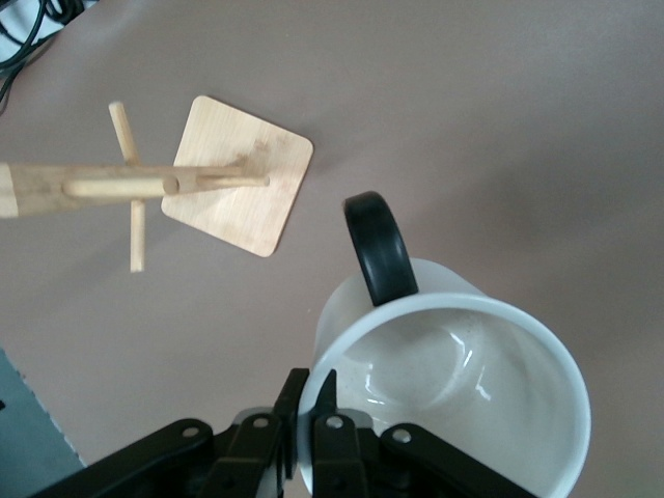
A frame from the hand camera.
Suppose a laser rangefinder on the camera measures both. Which reflection returns sooner, the black handle or the cup?
Answer:
the black handle
First claim: the cup is closer to the camera than the black handle. Second claim: the black handle is closer to the camera than the cup. Which should be accepted, the second claim or the first claim?
Answer:
the second claim
